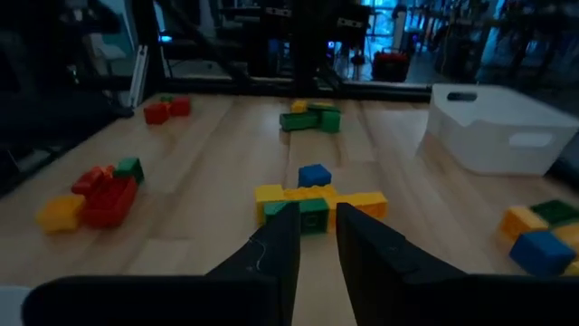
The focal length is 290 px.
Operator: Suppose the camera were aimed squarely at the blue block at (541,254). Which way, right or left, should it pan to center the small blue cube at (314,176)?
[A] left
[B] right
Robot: [A]
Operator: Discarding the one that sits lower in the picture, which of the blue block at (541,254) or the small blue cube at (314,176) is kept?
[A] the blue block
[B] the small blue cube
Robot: [B]
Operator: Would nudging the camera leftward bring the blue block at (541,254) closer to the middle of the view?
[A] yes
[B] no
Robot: [B]
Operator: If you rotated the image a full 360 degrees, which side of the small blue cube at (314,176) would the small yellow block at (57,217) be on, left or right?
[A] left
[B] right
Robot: [A]
